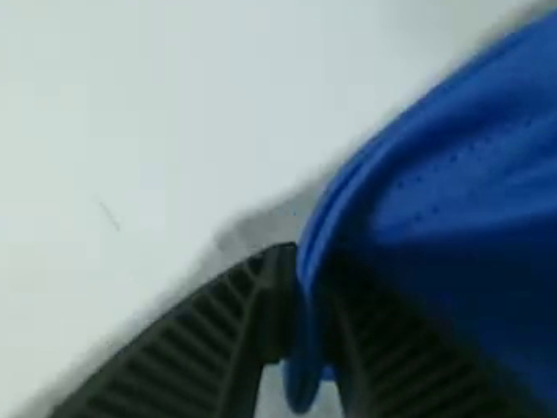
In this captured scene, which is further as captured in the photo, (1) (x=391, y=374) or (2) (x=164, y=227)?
(2) (x=164, y=227)

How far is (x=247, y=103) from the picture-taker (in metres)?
0.265

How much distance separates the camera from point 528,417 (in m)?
0.090

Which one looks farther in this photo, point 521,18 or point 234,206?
point 234,206

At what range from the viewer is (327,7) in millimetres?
238

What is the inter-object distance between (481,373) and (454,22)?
0.181 metres

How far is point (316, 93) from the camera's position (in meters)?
0.267

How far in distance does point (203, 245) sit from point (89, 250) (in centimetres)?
4.6

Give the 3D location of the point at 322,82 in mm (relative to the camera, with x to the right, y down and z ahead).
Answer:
(16, -46, 263)

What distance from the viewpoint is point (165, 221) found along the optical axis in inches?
12.05

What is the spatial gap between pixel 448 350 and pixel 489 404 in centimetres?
1.3

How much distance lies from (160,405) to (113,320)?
0.265 meters

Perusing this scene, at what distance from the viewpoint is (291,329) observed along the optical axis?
0.127 m

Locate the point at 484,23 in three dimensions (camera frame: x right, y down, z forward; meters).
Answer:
(0.074, -0.067, 0.257)

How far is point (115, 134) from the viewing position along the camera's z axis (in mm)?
266

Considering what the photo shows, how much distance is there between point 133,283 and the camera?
13.17 inches

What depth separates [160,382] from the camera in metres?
0.101

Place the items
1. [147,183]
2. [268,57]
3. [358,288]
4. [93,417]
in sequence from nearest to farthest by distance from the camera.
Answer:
[93,417] → [358,288] → [268,57] → [147,183]

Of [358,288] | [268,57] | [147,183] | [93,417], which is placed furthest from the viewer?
[147,183]

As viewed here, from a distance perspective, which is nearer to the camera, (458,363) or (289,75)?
(458,363)

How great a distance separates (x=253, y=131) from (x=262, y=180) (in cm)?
2.9

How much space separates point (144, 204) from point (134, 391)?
0.201 meters

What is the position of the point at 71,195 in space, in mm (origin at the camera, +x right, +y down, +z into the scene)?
(-77, -6, 285)
